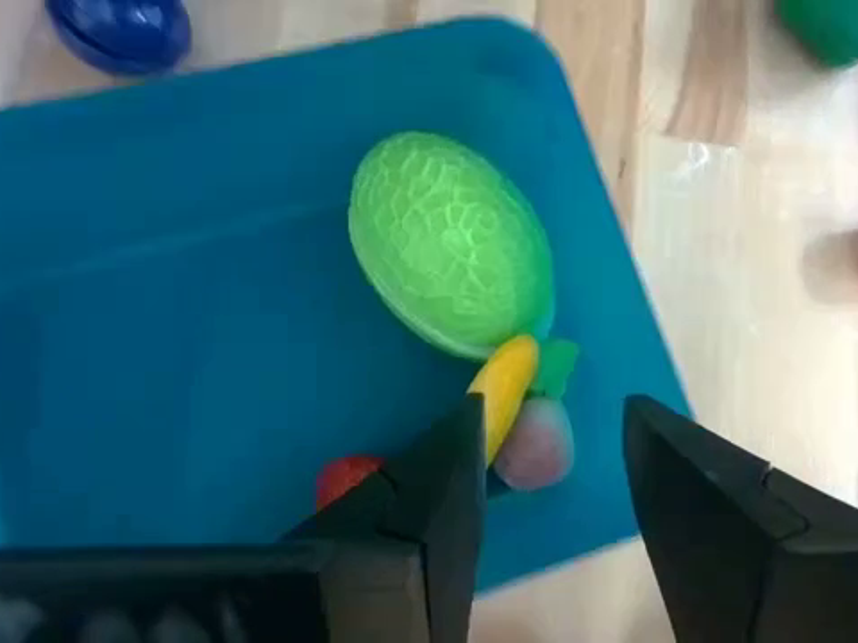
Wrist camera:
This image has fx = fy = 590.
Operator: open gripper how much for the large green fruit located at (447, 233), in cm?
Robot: 5 cm
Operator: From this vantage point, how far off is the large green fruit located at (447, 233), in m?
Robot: 0.15 m
